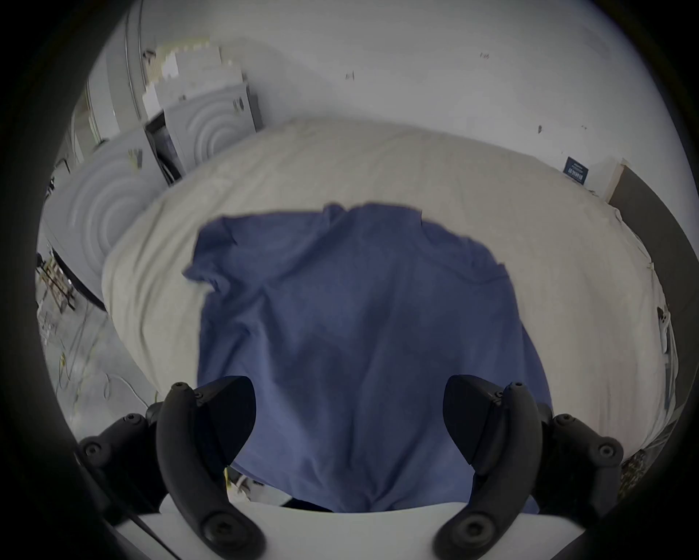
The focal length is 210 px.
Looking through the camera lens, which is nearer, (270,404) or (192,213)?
(270,404)

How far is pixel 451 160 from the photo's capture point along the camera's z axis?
438mm

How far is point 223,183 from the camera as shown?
1.380ft

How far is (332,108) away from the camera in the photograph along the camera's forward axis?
86.5 centimetres

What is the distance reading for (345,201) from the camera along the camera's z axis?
12.59 inches

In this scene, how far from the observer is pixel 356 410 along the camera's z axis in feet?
0.478

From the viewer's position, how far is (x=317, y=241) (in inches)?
9.92

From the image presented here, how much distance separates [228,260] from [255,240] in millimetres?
48

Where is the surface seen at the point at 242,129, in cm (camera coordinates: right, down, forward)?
(-61.6, -86.1, 86.8)

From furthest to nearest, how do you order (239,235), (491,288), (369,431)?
(239,235) > (491,288) > (369,431)

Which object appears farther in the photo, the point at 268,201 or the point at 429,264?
the point at 268,201

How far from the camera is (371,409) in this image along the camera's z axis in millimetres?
145

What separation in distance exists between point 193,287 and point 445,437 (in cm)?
33.4

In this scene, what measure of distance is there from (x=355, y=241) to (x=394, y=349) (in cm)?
14.4

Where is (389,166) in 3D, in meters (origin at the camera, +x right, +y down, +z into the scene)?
(0.086, -0.248, 0.399)

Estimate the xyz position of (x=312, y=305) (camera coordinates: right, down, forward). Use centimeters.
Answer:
(-3.8, 2.5, 20.5)

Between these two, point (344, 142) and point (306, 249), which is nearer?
point (306, 249)

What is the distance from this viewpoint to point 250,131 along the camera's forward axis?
93.2cm

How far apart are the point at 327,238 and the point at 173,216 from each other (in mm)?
432

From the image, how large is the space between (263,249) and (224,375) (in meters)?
0.164

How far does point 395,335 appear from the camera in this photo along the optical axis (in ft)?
0.605

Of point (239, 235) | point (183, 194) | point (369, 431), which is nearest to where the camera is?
point (369, 431)

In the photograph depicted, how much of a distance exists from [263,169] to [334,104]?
31.23 inches
